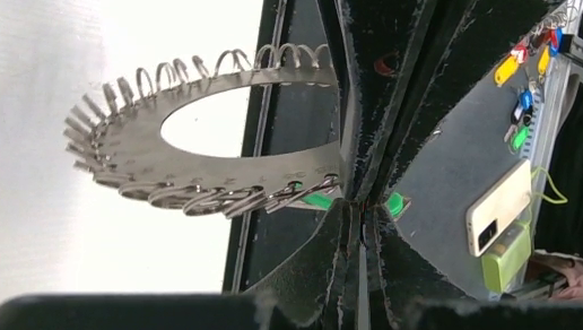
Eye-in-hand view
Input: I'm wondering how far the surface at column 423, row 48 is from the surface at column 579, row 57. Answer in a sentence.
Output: I get 78.1 cm.
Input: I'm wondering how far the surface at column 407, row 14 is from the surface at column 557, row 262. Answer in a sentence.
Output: I get 99.9 cm.
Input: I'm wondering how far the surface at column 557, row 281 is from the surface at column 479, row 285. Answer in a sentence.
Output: I get 28.1 cm.
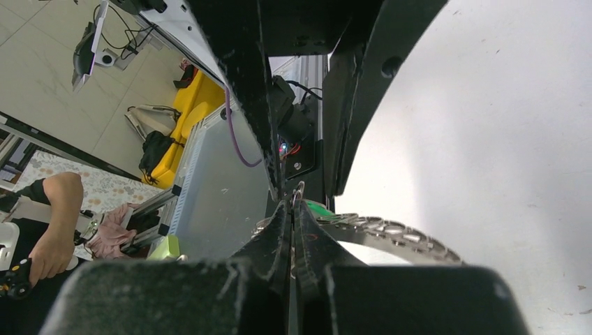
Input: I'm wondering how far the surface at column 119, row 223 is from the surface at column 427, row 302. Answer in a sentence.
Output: I get 107.8 cm.
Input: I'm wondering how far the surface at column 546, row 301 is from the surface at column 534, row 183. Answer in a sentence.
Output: I get 11.3 cm.
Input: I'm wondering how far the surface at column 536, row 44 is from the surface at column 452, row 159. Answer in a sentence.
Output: I get 17.9 cm.
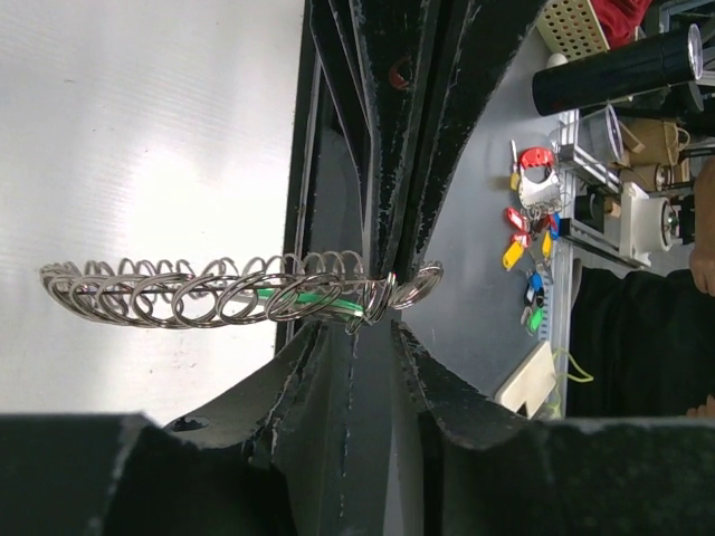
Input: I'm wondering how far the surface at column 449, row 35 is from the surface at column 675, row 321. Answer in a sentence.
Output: I get 102.6 cm.
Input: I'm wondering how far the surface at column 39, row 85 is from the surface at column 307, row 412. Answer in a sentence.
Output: I get 29.1 cm.
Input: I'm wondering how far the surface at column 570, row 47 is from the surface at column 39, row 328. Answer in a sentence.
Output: I get 79.7 cm.
